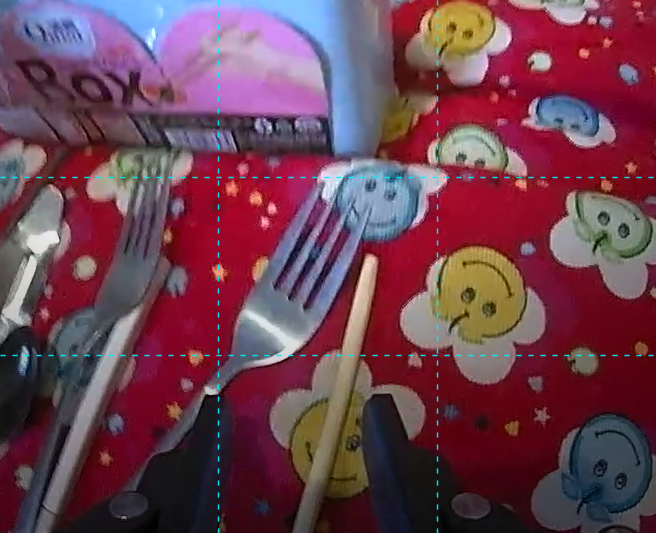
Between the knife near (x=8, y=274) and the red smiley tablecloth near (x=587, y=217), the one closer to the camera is the red smiley tablecloth.
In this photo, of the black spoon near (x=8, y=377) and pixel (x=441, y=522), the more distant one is the black spoon near (x=8, y=377).
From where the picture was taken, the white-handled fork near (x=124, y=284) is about 15.7 cm away.
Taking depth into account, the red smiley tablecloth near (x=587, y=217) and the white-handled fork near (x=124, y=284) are 14.7 cm apart.
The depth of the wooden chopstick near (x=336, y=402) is 13.2 cm.
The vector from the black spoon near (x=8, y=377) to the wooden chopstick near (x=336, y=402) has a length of 10.6 cm.
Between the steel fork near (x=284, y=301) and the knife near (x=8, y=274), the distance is 10.7 cm.
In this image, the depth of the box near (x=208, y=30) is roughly 12.8 cm.
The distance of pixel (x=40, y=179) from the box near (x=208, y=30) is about 10.8 cm.
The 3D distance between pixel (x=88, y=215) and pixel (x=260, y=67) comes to 8.7 cm.
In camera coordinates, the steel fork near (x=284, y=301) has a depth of 14.9 cm.
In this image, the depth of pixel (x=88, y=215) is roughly 17.6 cm.
